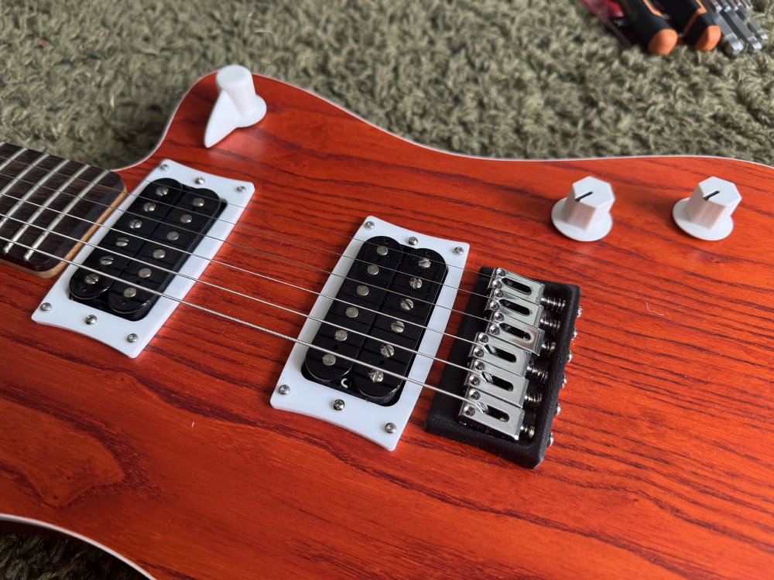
estimated width of the white control knob seen at [233, 104]	0.024 m.
width (the humbucker pickup seen at [145, 257])	0.046 m.
the humbucker pickup seen at [145, 257] span	0.090 m.
the white control knob seen at [233, 104] length estimate	0.040 m.
